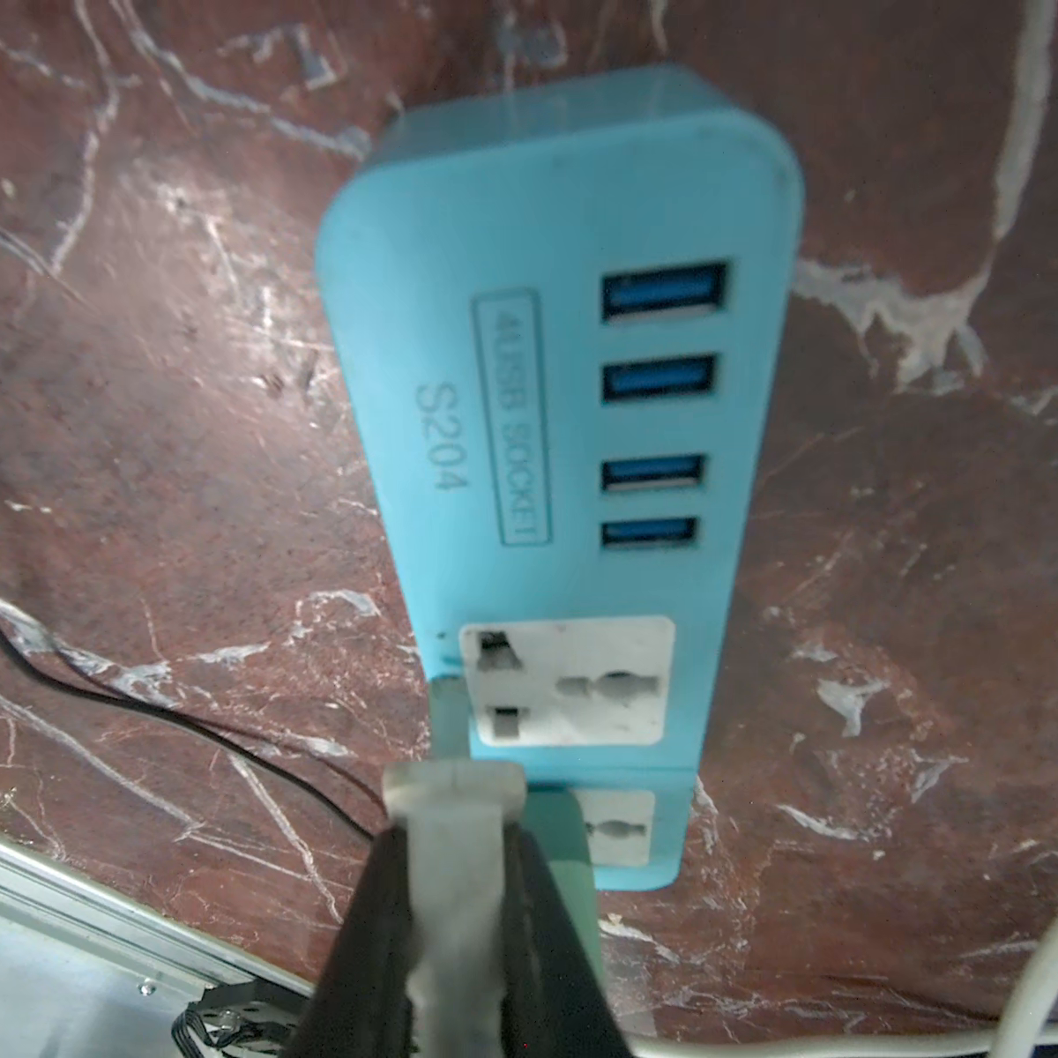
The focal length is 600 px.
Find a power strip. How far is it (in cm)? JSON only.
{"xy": [558, 490], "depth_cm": 7.7}
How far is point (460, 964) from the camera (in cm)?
7.0
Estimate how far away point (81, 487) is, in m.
0.126
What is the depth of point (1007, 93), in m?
0.074
